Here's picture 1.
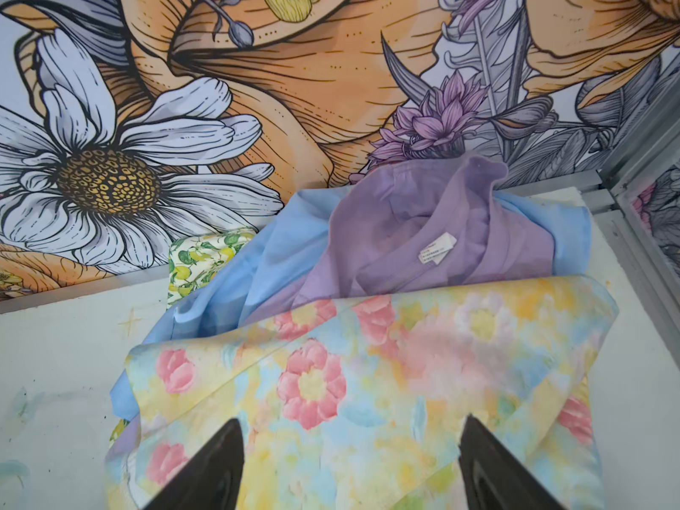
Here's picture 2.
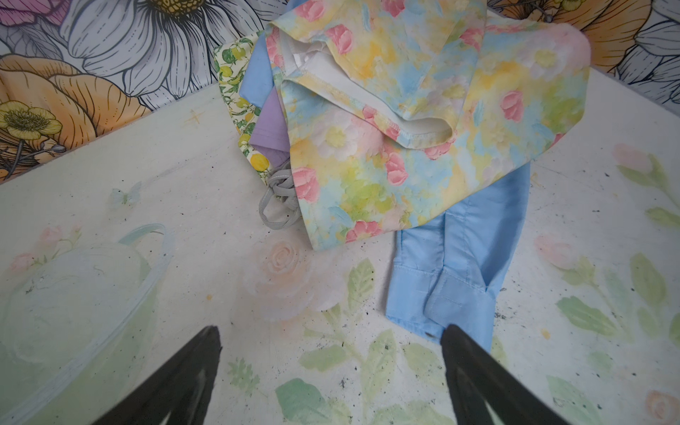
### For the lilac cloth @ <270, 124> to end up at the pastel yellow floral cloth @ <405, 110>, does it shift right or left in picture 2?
right

